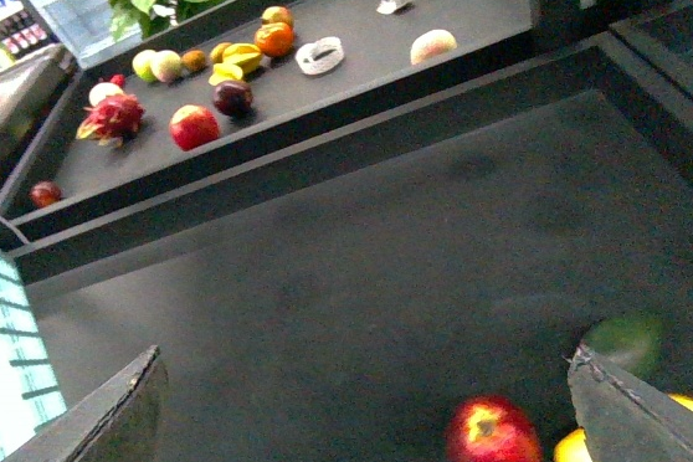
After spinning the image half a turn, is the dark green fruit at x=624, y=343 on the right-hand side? No
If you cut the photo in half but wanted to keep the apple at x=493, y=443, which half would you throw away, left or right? Left
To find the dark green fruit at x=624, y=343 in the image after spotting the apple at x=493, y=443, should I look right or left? Right
